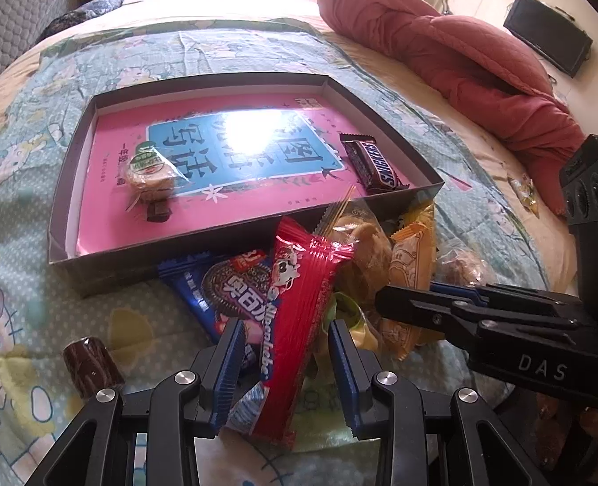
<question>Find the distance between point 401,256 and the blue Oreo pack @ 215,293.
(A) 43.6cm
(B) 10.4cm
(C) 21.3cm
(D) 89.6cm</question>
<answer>B</answer>
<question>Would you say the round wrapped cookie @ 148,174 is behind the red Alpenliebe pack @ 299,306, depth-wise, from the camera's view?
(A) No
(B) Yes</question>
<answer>B</answer>
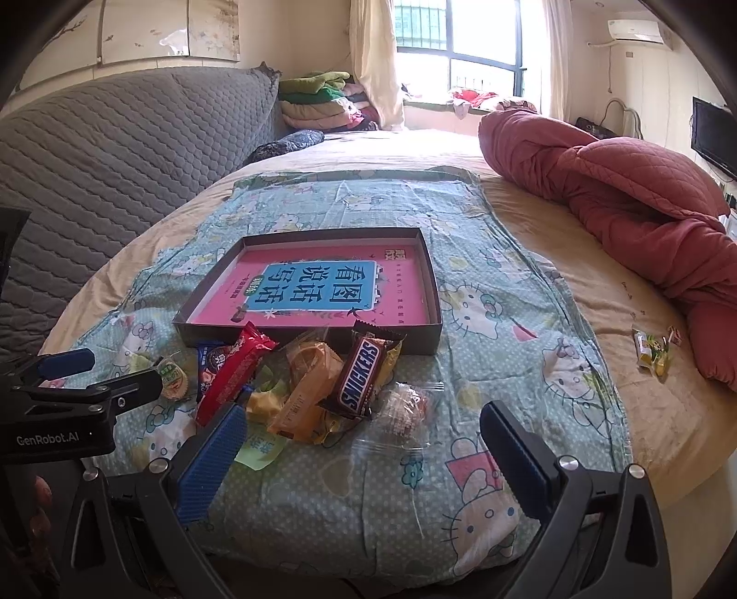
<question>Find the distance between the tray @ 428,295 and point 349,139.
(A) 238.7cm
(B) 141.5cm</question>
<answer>B</answer>
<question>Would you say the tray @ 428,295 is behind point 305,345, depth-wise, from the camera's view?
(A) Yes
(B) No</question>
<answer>A</answer>
